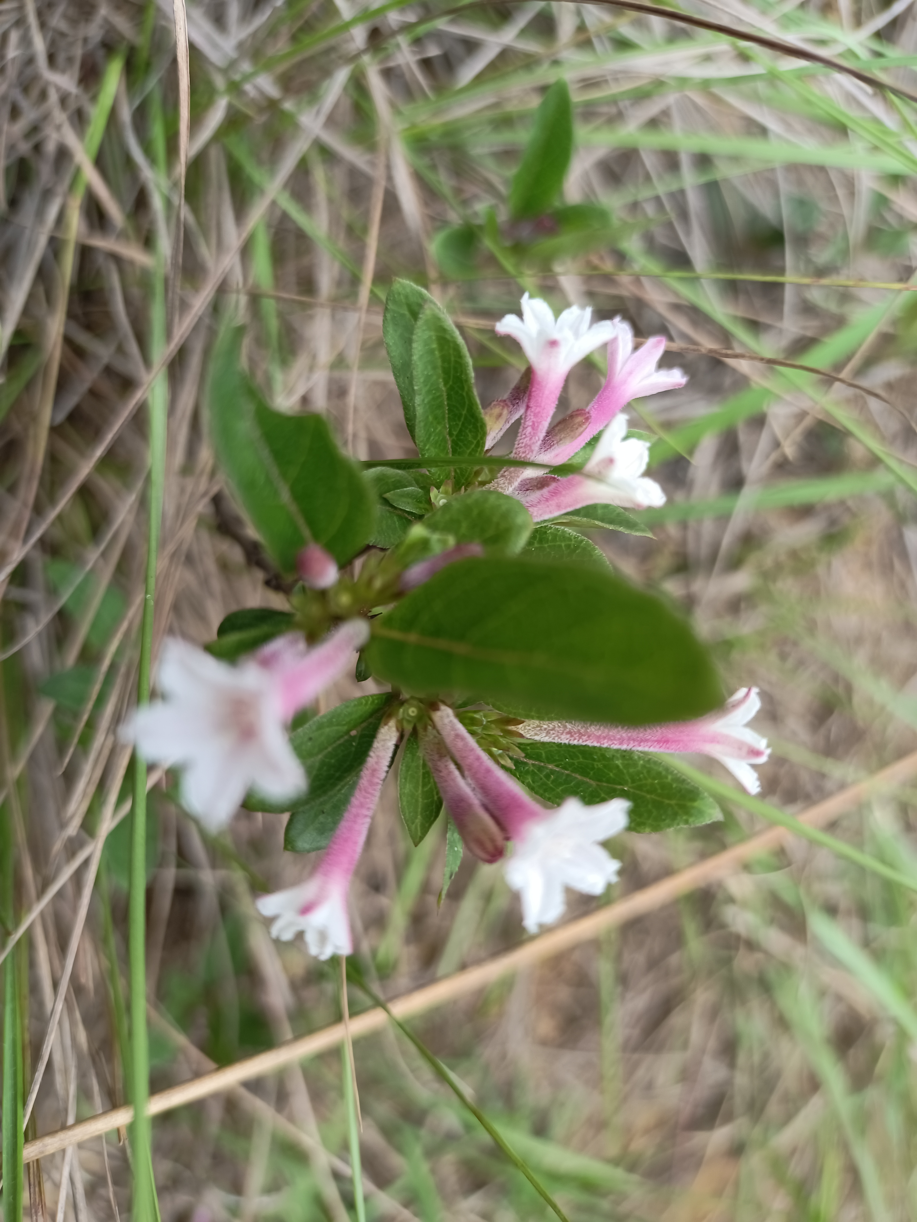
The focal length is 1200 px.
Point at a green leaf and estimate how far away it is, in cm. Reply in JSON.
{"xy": [545, 644], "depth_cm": 7.6}
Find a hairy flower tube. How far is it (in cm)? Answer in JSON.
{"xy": [678, 737], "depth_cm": 10.8}
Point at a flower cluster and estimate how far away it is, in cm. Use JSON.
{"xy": [450, 746], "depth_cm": 10.0}
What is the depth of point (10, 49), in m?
0.150
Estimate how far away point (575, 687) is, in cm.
7.3
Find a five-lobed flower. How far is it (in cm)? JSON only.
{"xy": [236, 718], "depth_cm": 7.9}
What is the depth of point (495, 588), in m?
0.080
